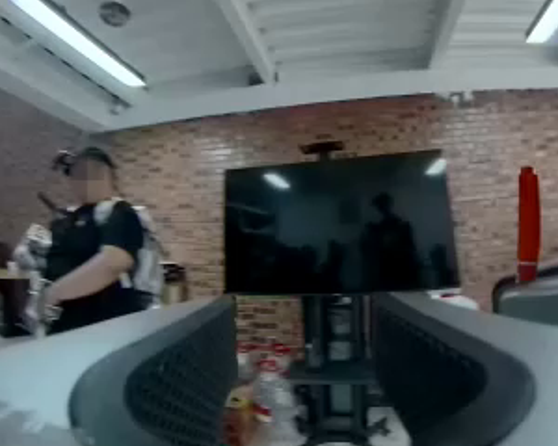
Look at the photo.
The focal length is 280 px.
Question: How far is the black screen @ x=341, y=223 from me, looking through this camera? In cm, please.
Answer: 189.9 centimetres

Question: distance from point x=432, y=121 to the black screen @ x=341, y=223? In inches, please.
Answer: 71.2 inches

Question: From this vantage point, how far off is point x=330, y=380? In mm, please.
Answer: 2209 millimetres

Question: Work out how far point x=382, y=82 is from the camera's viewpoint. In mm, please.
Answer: 2690 millimetres

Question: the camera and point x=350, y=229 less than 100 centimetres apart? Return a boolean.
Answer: False

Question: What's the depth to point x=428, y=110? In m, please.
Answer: 2.652 metres

